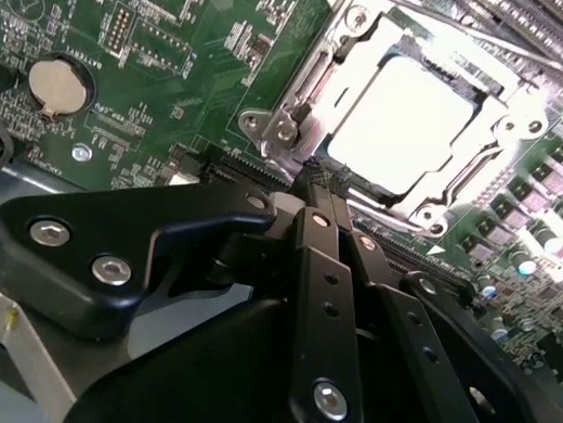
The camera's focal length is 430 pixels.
**Question:** Where in the image do you see a coin battery, and how far from the camera (in mm)? Don't guess: give "not visible" if it isn't shown.
**Answer:** column 56, row 87, 153 millimeters

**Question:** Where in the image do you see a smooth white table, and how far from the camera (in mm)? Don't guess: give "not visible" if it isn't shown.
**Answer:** not visible

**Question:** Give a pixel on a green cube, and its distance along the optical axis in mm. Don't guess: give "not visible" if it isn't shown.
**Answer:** not visible

